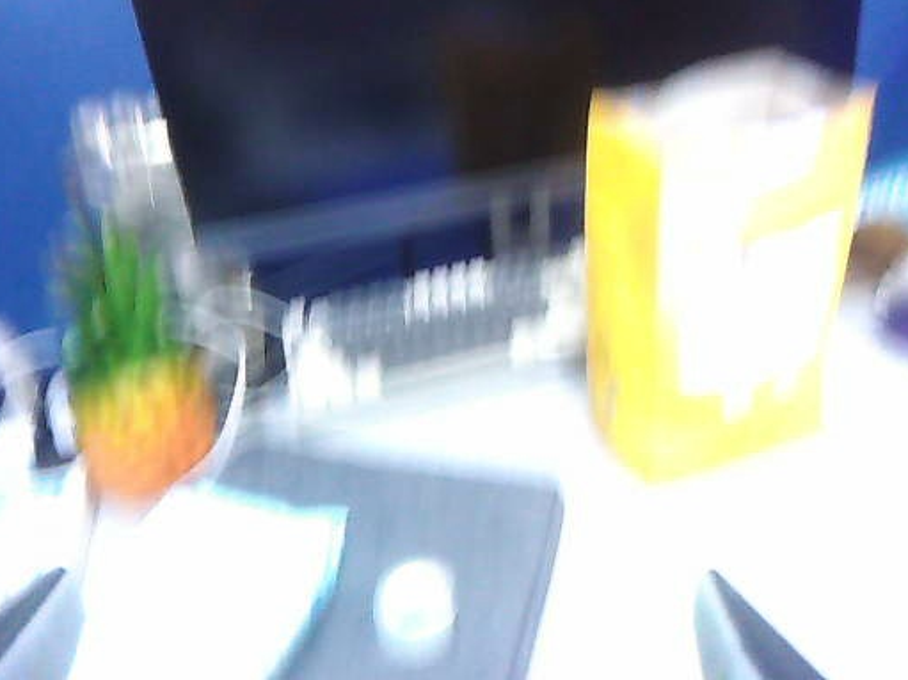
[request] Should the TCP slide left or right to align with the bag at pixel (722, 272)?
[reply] Right, as far as I can tell.
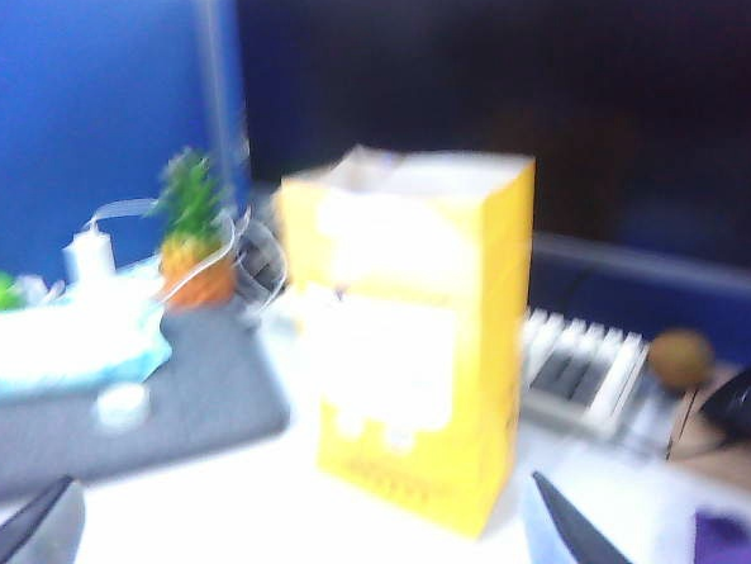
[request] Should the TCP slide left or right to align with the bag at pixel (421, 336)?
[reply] Right, as far as I can tell.
